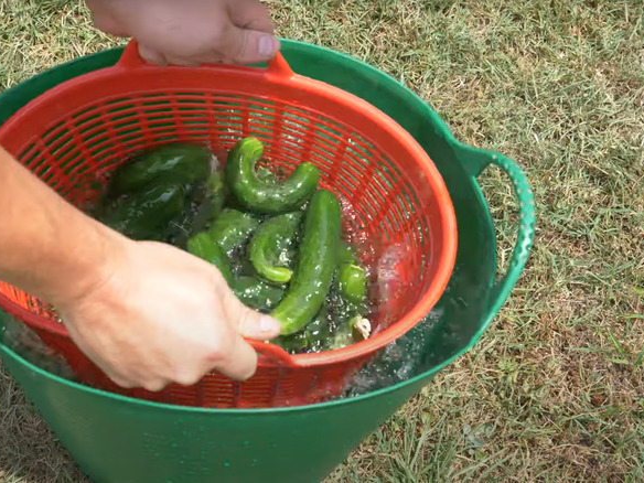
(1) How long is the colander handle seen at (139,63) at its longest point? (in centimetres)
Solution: 14.2
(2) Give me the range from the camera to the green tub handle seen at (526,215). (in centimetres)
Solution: 69.0
